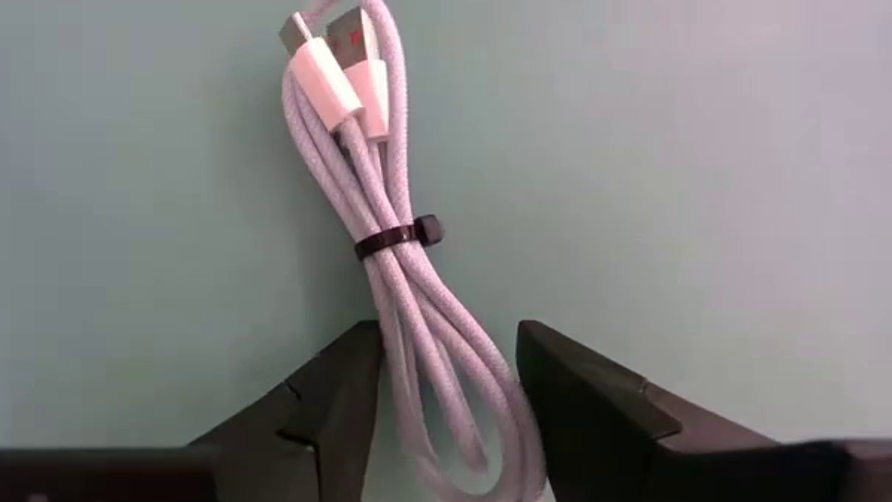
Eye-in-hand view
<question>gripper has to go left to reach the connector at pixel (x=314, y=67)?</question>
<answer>yes</answer>
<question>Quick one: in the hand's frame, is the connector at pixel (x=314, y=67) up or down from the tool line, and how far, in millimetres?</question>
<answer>It's 58 mm up.</answer>
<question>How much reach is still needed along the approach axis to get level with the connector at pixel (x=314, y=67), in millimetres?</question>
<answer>6 mm more.</answer>
